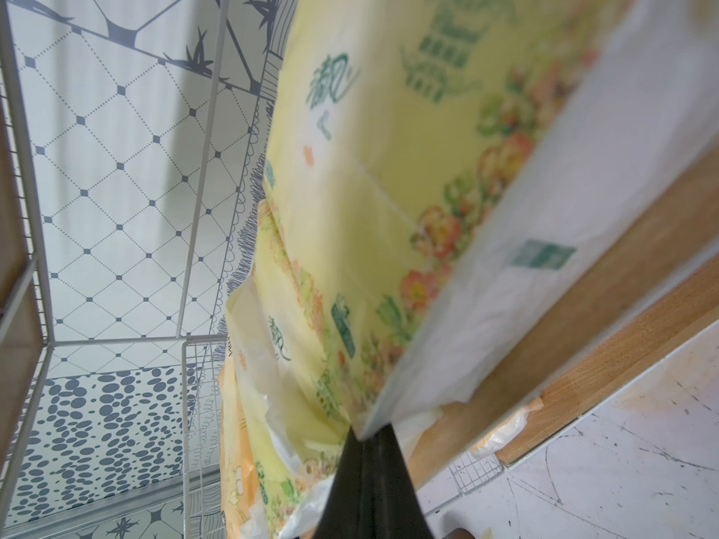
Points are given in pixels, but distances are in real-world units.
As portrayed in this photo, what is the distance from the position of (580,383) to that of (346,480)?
30.1 centimetres

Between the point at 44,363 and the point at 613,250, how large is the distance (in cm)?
34.5

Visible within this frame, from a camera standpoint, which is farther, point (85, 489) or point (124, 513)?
point (124, 513)

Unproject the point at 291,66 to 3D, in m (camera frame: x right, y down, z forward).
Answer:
(-0.023, -0.066, 0.104)

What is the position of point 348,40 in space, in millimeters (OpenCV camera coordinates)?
(-2, -51, 71)

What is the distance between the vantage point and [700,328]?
217 millimetres

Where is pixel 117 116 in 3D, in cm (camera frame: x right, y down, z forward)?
(-22.3, -13.2, 28.1)

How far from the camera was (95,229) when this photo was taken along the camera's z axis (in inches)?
13.05

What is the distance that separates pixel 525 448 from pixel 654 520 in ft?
0.330

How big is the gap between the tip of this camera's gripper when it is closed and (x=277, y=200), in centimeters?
8.5

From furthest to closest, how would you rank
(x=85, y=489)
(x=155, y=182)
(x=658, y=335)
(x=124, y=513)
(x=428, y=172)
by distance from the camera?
(x=124, y=513) → (x=85, y=489) → (x=155, y=182) → (x=658, y=335) → (x=428, y=172)

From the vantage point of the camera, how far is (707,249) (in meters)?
0.062

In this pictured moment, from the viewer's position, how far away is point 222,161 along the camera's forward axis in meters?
0.342

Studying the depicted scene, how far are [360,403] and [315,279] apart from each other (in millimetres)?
34

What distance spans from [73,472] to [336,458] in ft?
2.409

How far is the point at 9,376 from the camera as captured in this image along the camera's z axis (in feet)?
0.624

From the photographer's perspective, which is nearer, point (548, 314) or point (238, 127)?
point (548, 314)

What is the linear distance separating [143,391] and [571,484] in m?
0.602

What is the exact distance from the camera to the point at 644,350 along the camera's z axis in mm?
242

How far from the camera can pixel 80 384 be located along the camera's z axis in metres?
0.448

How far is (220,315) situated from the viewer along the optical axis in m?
0.475

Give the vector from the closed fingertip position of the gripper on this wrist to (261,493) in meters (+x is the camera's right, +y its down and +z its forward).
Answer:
(-0.048, 0.048, 0.046)

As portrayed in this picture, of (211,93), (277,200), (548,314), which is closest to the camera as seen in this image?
(548,314)

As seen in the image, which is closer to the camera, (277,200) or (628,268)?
(628,268)

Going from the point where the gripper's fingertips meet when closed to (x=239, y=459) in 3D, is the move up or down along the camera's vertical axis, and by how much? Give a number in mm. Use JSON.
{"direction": "down", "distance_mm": 45}

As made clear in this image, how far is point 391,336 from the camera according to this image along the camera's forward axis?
61mm

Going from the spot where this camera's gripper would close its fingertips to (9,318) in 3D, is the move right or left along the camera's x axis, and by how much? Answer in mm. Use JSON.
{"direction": "left", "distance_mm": 188}
